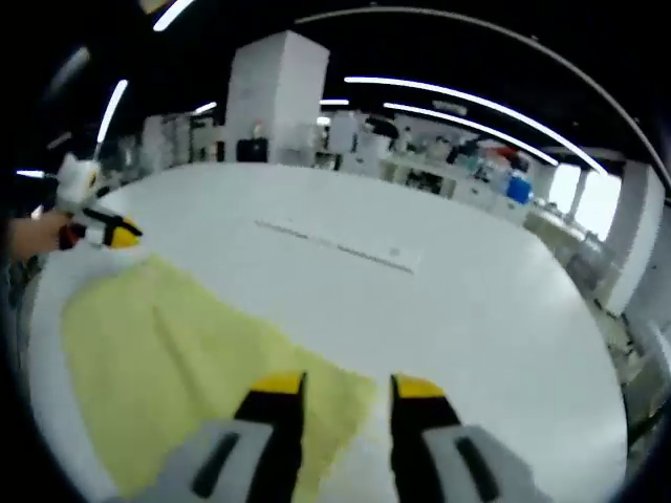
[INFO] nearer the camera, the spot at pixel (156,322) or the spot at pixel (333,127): The spot at pixel (156,322)
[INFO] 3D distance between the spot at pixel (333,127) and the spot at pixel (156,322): 2319 mm
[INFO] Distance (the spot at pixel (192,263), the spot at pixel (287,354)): 186 mm
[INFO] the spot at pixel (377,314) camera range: 191 mm
